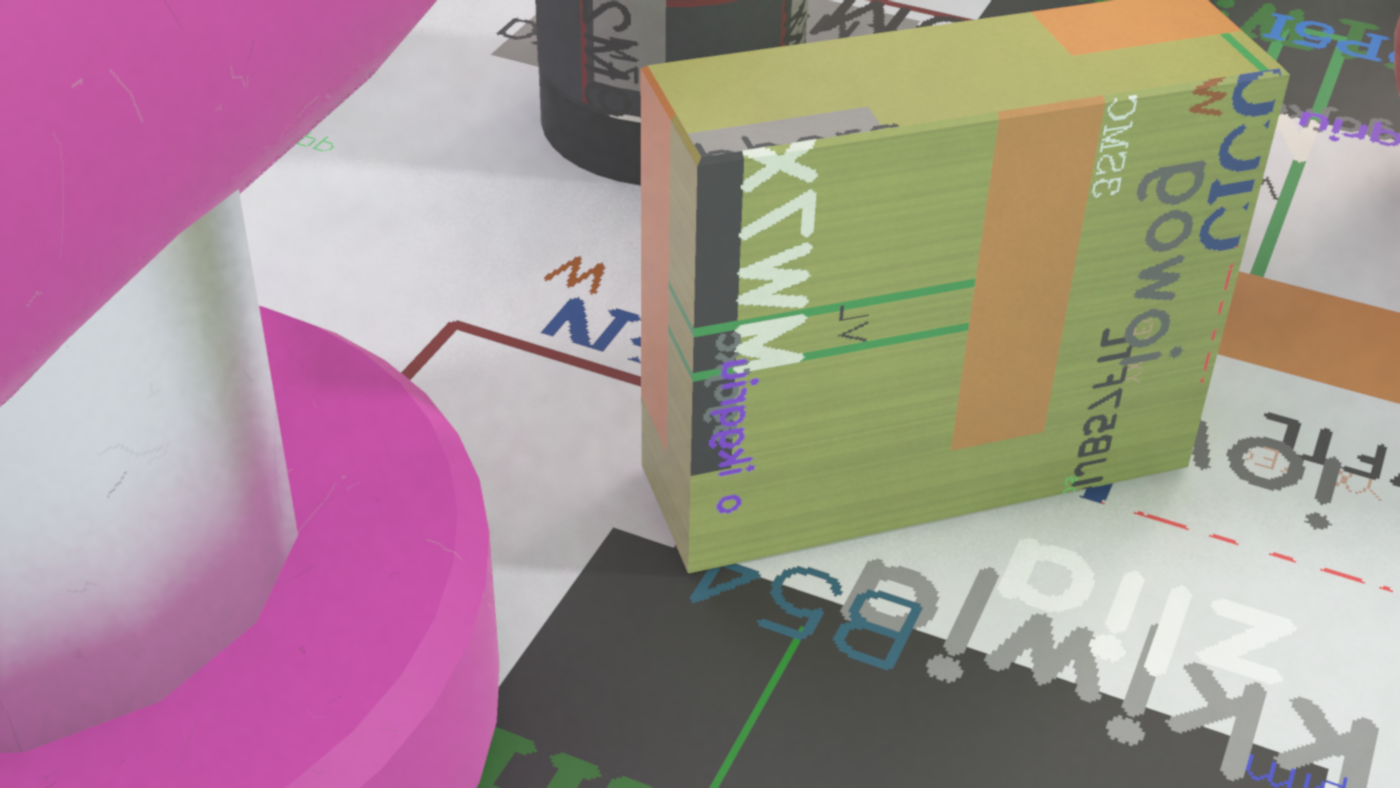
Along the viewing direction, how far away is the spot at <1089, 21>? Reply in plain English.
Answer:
The camera sees the spot at <1089, 21> at a depth of 0.264 m.
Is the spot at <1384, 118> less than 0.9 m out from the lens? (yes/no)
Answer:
Yes.
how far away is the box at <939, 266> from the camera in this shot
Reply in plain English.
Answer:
Measured from the camera, the box at <939, 266> is 0.257 m away.
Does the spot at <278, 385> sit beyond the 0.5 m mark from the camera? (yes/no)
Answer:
No.
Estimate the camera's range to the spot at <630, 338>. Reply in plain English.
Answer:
The distance between the camera and the spot at <630, 338> comes out to 0.328 m.
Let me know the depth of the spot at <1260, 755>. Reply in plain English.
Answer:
By my estimate, the spot at <1260, 755> is 0.256 m from the camera.
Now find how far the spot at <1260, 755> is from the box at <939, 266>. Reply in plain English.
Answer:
Measured in 3D, the distance from the box at <939, 266> to the spot at <1260, 755> is 0.083 m.
